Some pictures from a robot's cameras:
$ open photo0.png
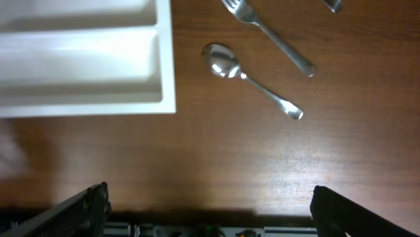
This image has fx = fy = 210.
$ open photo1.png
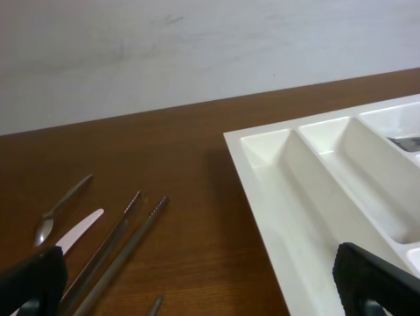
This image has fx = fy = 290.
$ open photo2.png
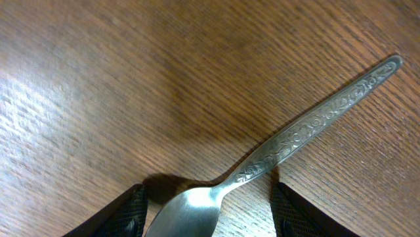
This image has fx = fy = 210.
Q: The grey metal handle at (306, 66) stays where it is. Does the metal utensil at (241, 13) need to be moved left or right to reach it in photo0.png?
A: Right
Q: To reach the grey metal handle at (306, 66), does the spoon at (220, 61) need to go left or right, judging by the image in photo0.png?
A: Right
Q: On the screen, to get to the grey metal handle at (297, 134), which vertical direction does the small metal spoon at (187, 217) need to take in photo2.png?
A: Up
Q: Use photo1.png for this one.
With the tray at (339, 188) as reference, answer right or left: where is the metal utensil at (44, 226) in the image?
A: Left
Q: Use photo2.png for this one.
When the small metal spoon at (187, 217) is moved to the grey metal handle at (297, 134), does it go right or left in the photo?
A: Right
